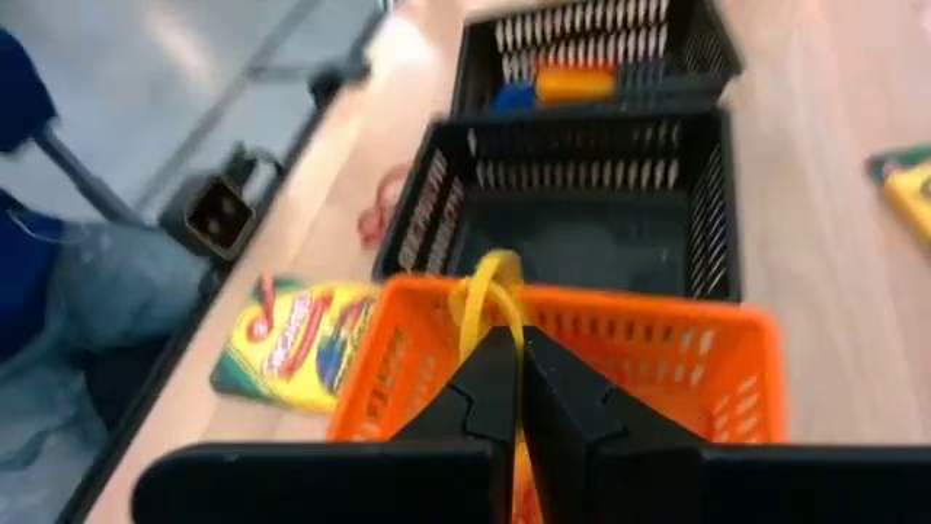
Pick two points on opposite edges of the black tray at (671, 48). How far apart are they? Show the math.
Real size ≈ 15.8 cm
Opposite edges: (458, 61), (731, 44)
Size in the image = √((731 - 458)² + (61 - 44)²) = 274 px
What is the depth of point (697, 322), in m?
0.169
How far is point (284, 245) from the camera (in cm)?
32.9
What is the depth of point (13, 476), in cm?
56.2
